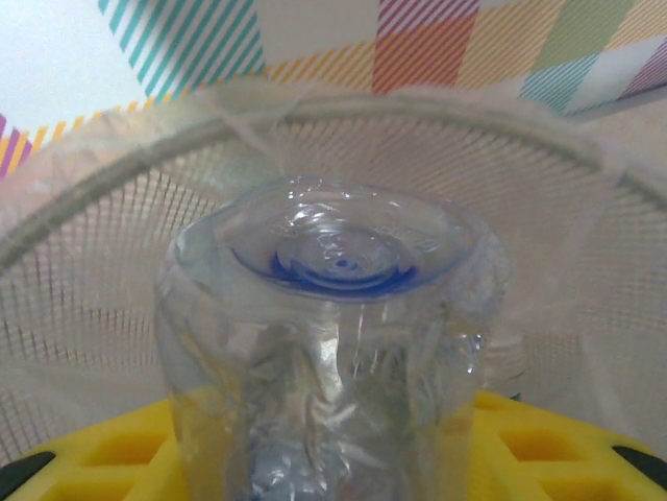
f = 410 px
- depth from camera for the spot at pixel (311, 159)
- 5.9 inches
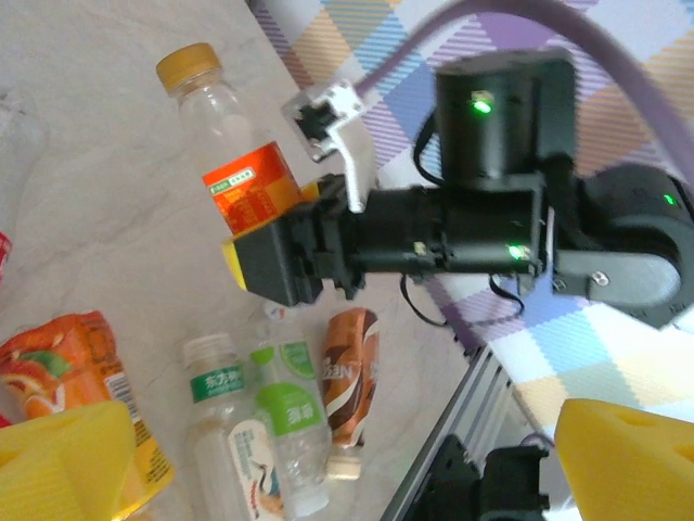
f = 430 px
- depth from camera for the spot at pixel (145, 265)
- 14.8 inches
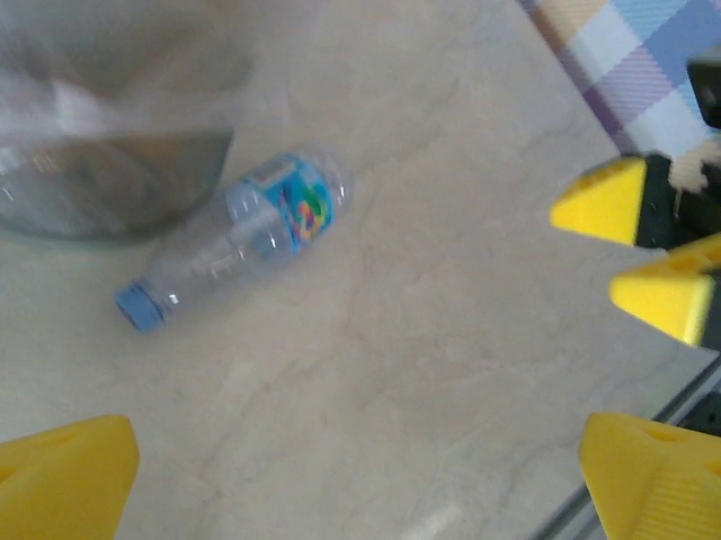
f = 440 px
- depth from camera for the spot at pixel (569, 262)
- 20.3 inches
